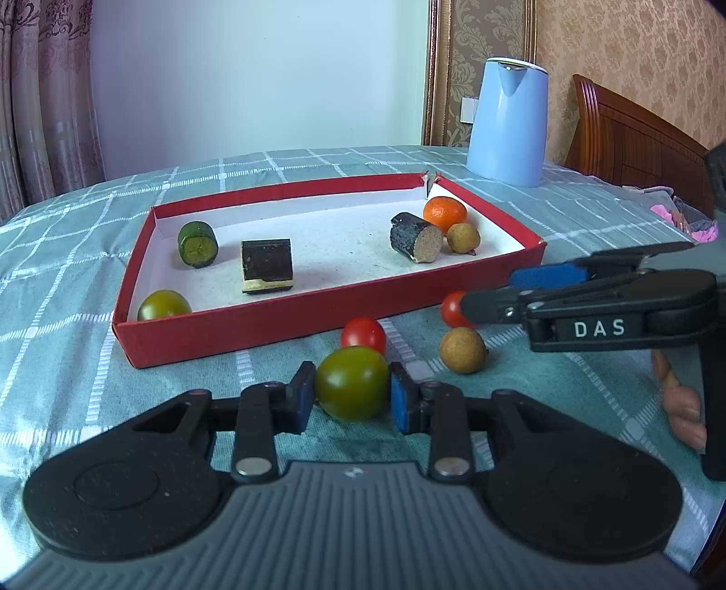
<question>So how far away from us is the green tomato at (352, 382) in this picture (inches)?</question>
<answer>5.0 inches.</answer>
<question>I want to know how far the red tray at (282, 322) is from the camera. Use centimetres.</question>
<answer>18.4 centimetres.</answer>
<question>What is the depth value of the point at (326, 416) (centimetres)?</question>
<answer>14.9 centimetres.</answer>
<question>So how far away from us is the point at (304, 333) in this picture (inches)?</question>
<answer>7.7 inches.</answer>
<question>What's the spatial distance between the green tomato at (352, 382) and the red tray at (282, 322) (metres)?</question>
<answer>0.071 metres.</answer>
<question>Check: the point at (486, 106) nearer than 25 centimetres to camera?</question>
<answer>No.</answer>
